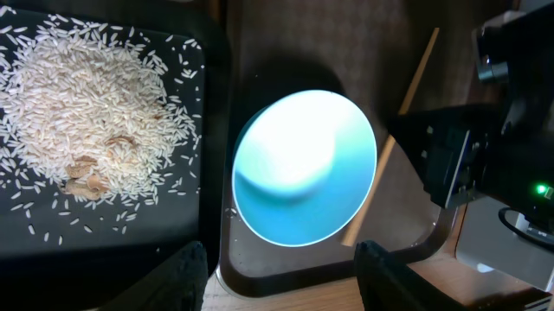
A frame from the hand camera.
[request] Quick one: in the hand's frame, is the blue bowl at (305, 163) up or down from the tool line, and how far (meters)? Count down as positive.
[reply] +0.045
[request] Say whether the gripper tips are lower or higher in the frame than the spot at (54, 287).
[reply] Higher.
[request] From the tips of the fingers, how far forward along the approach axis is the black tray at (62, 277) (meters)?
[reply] 0.067
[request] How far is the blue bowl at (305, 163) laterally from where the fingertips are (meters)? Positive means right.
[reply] +0.024
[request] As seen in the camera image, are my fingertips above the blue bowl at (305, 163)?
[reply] No.
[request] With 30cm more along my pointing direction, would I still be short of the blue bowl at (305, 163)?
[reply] No.
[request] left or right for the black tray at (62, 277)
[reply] left
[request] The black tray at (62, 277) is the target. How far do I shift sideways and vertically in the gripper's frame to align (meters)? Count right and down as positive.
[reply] [-0.152, +0.091]
